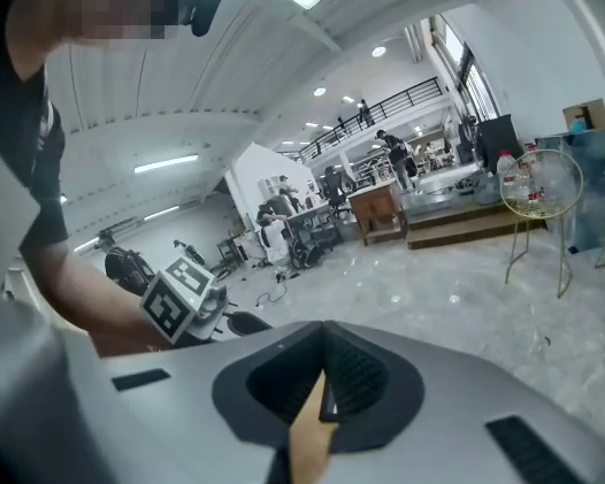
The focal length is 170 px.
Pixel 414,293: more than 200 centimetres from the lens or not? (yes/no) No.
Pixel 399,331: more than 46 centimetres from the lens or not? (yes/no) Yes.
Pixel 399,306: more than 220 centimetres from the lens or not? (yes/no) No.
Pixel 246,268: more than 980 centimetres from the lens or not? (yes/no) No.
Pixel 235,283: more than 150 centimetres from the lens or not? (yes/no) Yes.
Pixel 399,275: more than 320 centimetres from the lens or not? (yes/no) No.
